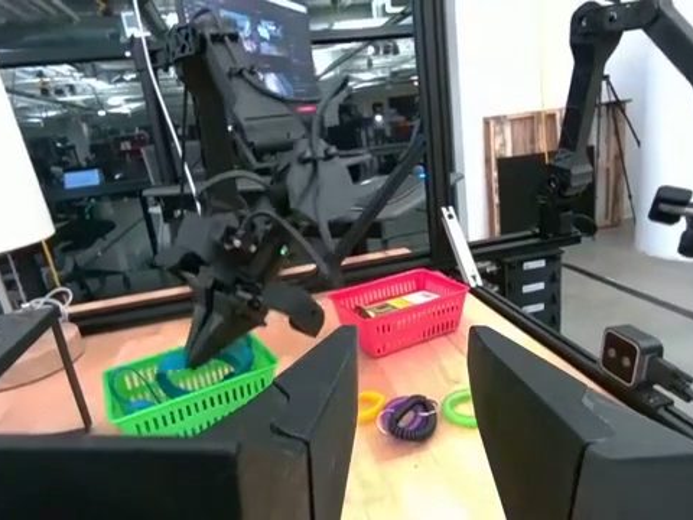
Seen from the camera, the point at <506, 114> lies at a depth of 337.4 cm.
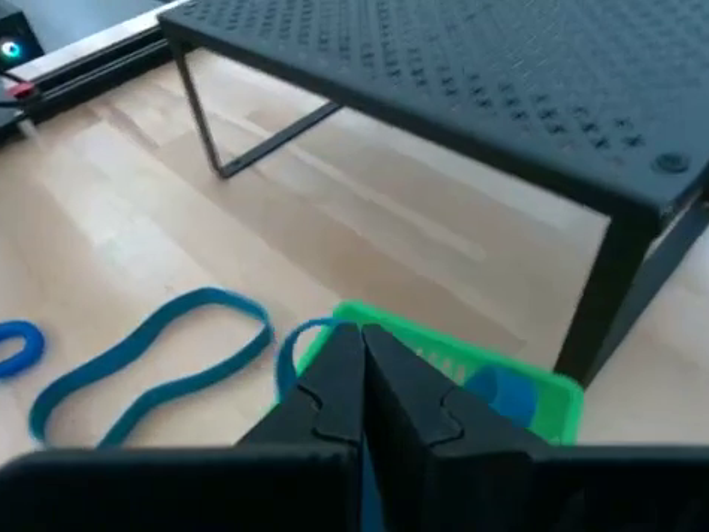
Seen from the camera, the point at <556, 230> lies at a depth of 33.8 cm.
